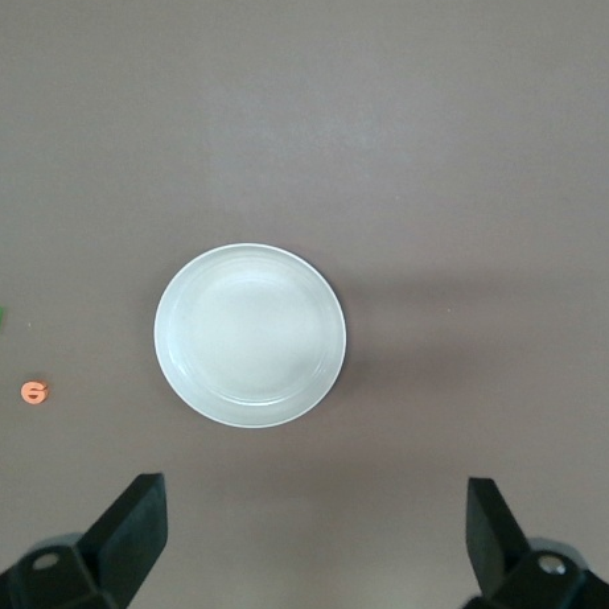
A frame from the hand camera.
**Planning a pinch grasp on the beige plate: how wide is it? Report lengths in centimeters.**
19.9 cm

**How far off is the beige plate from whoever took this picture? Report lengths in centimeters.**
55.0 cm

